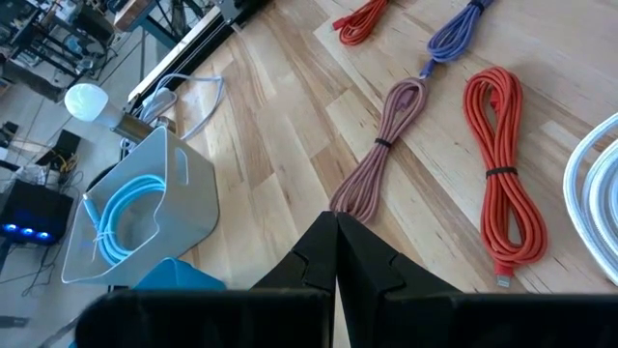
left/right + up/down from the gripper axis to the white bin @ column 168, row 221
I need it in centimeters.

16.5 cm to the left, 10.5 cm down

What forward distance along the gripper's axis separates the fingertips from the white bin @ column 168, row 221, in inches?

Approx. 8.0 in

